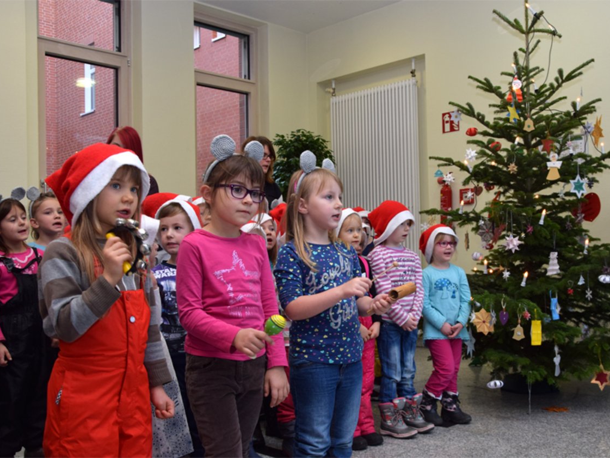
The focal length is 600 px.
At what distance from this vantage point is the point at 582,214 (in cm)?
416

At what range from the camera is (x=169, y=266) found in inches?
109

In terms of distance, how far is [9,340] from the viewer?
2.74 metres

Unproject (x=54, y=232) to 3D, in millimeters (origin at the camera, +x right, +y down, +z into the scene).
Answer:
(-1364, 21, 3290)

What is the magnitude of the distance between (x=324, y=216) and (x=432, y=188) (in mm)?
4615

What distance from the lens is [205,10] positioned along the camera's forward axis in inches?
275

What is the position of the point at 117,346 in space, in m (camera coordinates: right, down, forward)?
(-0.51, 0.32, 1.65)

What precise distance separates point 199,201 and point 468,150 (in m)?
2.07

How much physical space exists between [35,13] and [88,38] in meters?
0.64

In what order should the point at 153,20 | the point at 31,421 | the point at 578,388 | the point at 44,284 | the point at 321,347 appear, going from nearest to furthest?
the point at 44,284 < the point at 321,347 < the point at 31,421 < the point at 578,388 < the point at 153,20

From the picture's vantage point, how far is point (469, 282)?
420 centimetres

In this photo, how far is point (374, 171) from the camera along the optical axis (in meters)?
7.31

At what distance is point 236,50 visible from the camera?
7570 millimetres

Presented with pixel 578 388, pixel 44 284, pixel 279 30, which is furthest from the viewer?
pixel 279 30

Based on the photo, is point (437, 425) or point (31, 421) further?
point (437, 425)

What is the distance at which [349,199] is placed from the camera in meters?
7.61

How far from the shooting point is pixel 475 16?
20.4ft

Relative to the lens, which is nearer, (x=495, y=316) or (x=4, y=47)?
(x=495, y=316)

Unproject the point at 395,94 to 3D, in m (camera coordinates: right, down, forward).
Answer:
(1.07, -1.58, 7.09)

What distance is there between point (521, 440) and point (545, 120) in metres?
2.10

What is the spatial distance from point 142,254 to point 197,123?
5745mm

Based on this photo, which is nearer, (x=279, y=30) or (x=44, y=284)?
(x=44, y=284)

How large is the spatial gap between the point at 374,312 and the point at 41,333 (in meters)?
1.59
